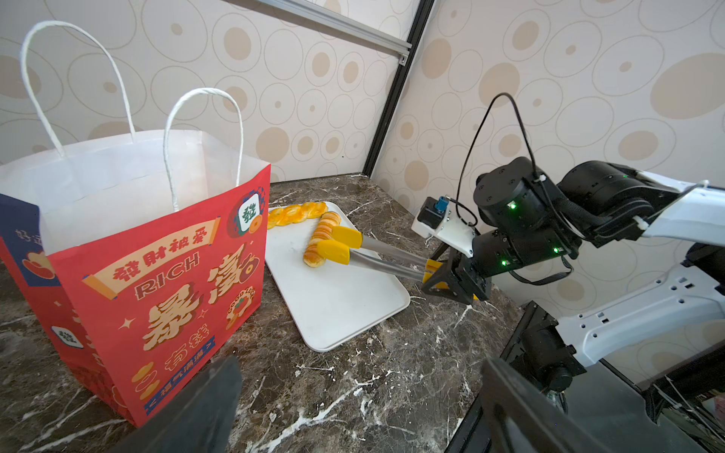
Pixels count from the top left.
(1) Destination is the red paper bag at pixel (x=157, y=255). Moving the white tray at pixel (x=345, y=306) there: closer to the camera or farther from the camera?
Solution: closer
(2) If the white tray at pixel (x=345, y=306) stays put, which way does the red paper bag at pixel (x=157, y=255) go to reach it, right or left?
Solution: right
